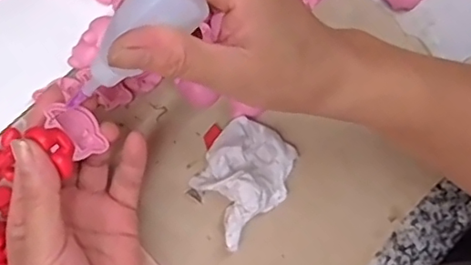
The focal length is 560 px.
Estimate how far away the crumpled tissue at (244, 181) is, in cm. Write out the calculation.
Edge pixels: (296, 149), (223, 226)
True size ≈ 6.8 cm
Size in the image = sqrt((296 - 223)^2 + (226 - 149)^2) = 106 px
Depth = focal length * true size / size in the image = 560 * 6.8 / 106 = 35.9 cm
